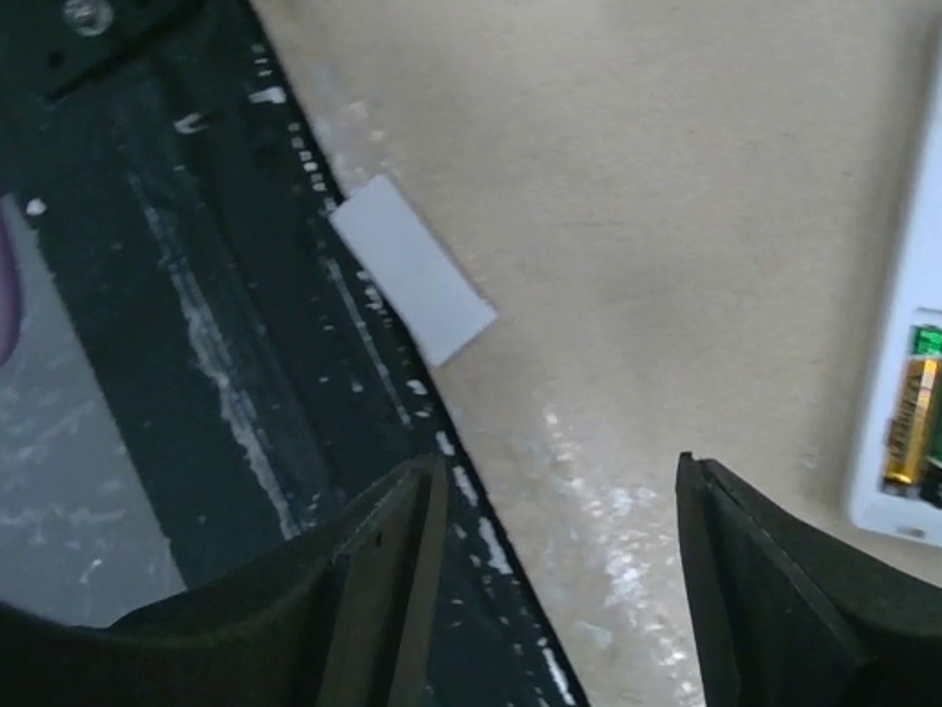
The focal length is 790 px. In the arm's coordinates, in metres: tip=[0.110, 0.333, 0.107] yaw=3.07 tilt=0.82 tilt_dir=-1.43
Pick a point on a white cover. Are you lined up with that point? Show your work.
White cover: at (413, 268)
Spot straight below the gripper: (635, 393)
Gap right in the picture ≈ -0.071 m
Gap up in the picture ≈ 0.039 m
Picture right, in the arm's axes = (cos(yaw), sin(yaw)) = (cos(3.07), sin(3.07)) = (-0.997, 0.072)
Picture up, in the arm's axes = (-sin(yaw), cos(yaw)) = (-0.072, -0.997)
Move = gap right × picture right + gap up × picture up = -0.071 × (-0.997, 0.072) + 0.039 × (-0.072, -0.997) = (0.068, -0.044) m
Target = tip + move = (0.110, 0.333) + (0.068, -0.044) = (0.178, 0.289) m
Length of the move = √(0.068² + (-0.044)²) = 0.081 m
Lined up (within 0.02 m)? 0.081 ≥ 0.02, so no
